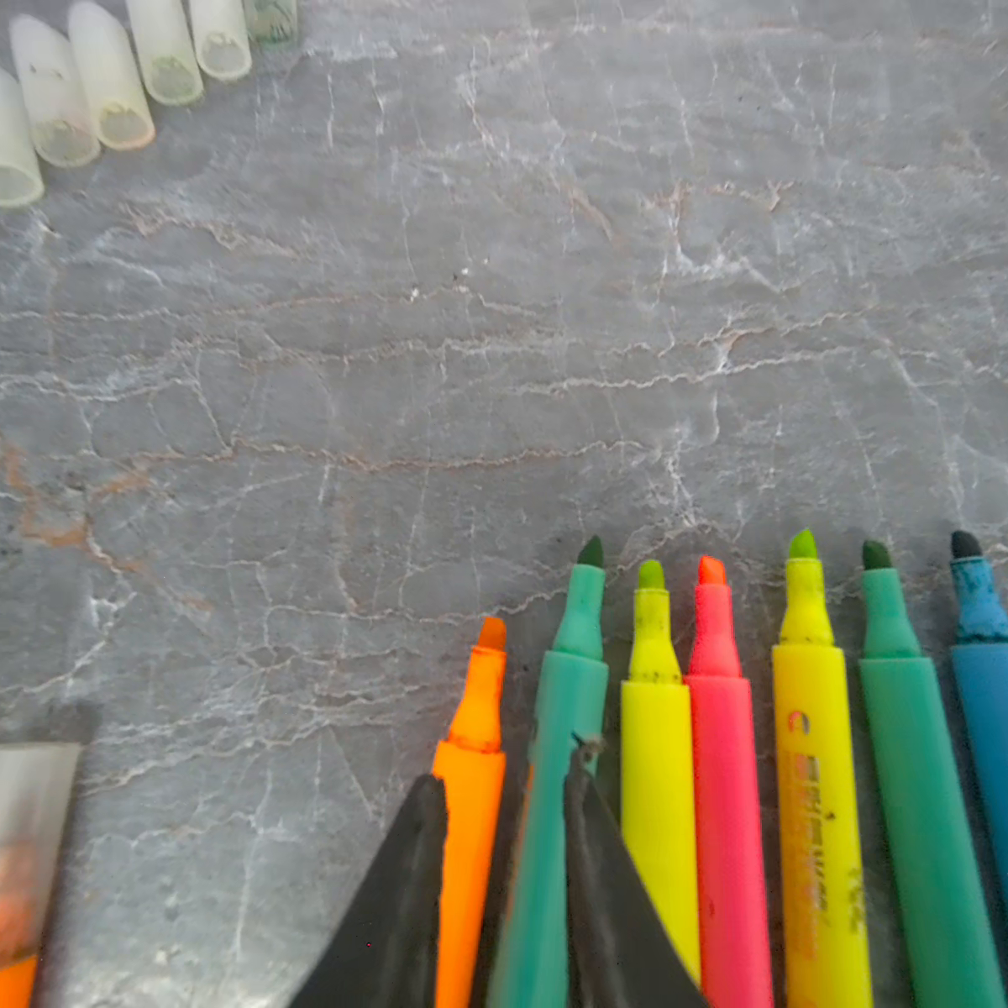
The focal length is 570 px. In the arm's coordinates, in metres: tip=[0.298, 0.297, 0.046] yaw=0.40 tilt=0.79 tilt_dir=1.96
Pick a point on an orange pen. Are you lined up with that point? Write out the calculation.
Orange pen: at (471, 761)
Spot straight below the gripper: (492, 787)
Offset right in the picture ≈ -0.004 m
Offset up in the picture ≈ 0.004 m
Picture right, in the arm's axes = (cos(yaw), sin(yaw)) = (cos(0.40), sin(0.40)) = (0.921, 0.389)
Picture up, in the arm's axes = (-sin(yaw), cos(yaw)) = (-0.389, 0.921)
Move = offset right × picture right + offset up × picture up = -0.004 × (0.921, 0.389) + 0.004 × (-0.389, 0.921) = (-0.005, 0.002) m
Goal = tip + move = (0.298, 0.297) + (-0.005, 0.002) = (0.293, 0.299) m
Length of the move = √((-0.005)² + 0.002²) = 0.005 m
Lined up (within 0.02 m)? 0.005 < 0.02, so yes
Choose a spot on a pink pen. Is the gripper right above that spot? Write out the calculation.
Pink pen: at (734, 936)
Spot straight below the gripper: (492, 787)
Offset right in the picture ≈ 0.046 m
Offset up in the picture ≈ -0.026 m
Picture right, in the arm's axes = (cos(yaw), sin(yaw)) = (cos(0.40), sin(0.40)) = (0.921, 0.389)
Picture up, in the arm's axes = (-sin(yaw), cos(yaw)) = (-0.389, 0.921)
Move = offset right × picture right + offset up × picture up = 0.046 × (0.921, 0.389) + (-0.026) × (-0.389, 0.921) = (0.052, -0.006) m
Goal = tip + move = (0.298, 0.297) + (0.052, -0.006) = (0.350, 0.291) m
Length of the move = √(0.052² + (-0.006)²) = 0.052 m
Lined up (within 0.02 m)? 0.052 ≥ 0.02, so no
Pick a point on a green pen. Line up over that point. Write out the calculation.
Green pen: at (925, 810)
Spot straight below the gripper: (492, 787)
Offset right in the picture ≈ 0.091 m
Offset up in the picture ≈ -0.006 m
Picture right, in the arm's axes = (cos(yaw), sin(yaw)) = (cos(0.40), sin(0.40)) = (0.921, 0.389)
Picture up, in the arm's axes = (-sin(yaw), cos(yaw)) = (-0.389, 0.921)
Move = offset right × picture right + offset up × picture up = 0.091 × (0.921, 0.389) + (-0.006) × (-0.389, 0.921) = (0.086, 0.030) m
Goal = tip + move = (0.298, 0.297) + (0.086, 0.030) = (0.384, 0.327) m
Length of the move = √(0.086² + 0.030²) = 0.091 m
Already lined up (within 0.02 m)? 0.091 ≥ 0.02, so no
